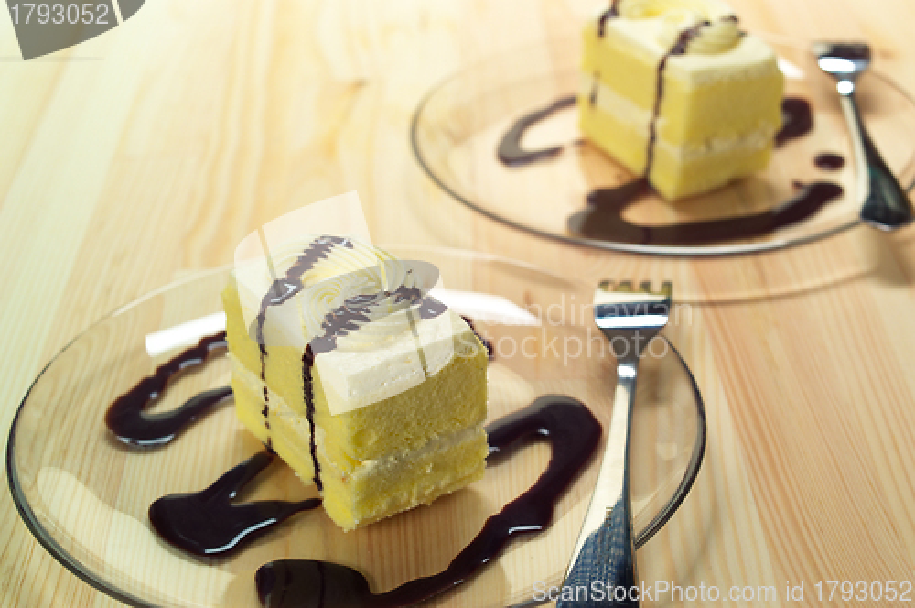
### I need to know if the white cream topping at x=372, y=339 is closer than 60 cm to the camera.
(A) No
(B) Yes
(B) Yes

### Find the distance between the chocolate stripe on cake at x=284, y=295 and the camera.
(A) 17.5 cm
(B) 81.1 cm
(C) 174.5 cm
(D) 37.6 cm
(D) 37.6 cm

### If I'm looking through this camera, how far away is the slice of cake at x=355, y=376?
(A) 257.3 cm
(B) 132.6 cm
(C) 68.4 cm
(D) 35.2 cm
(D) 35.2 cm

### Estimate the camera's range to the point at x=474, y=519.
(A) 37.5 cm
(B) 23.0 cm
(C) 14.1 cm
(A) 37.5 cm

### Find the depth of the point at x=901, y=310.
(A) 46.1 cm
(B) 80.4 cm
(A) 46.1 cm

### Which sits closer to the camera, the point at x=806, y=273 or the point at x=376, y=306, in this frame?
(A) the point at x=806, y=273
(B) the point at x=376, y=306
(B) the point at x=376, y=306

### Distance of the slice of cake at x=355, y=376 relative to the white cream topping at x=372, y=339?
1.3 cm

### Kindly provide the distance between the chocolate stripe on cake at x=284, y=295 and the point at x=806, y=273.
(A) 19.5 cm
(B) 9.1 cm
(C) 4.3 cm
(A) 19.5 cm

